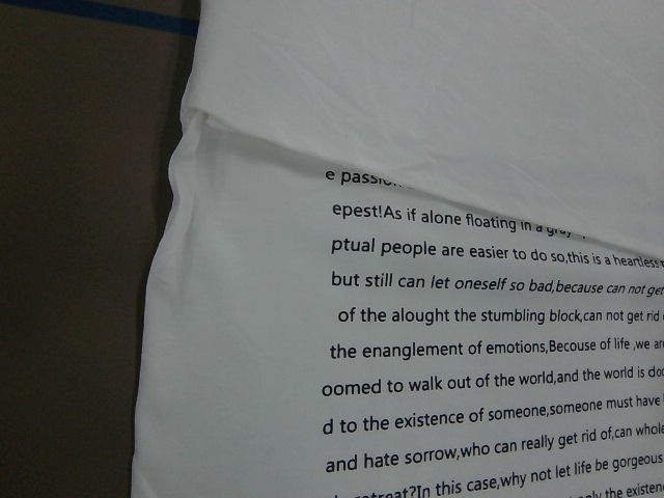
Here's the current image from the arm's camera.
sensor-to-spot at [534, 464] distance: 33.6 centimetres
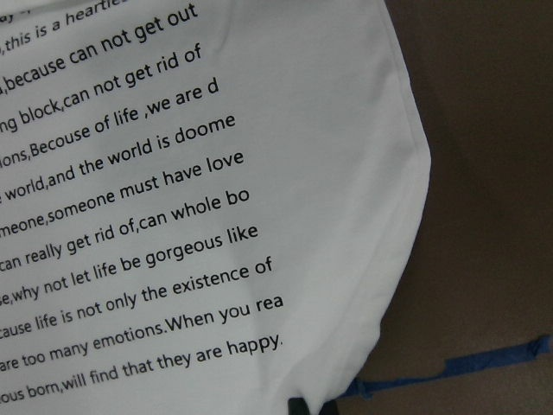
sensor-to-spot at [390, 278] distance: 21.4 centimetres
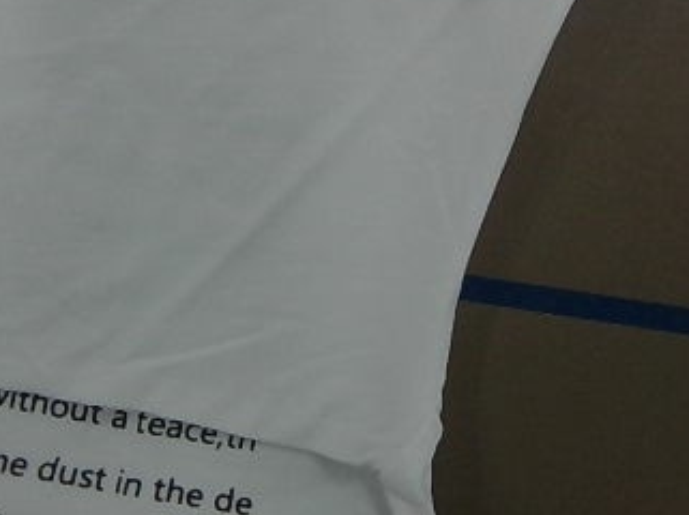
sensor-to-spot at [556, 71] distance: 36.8 centimetres
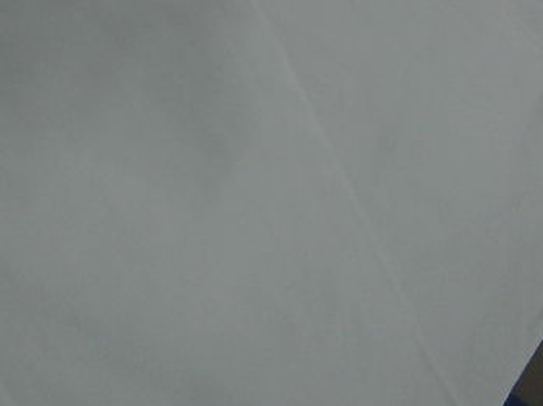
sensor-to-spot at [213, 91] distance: 24.0 centimetres
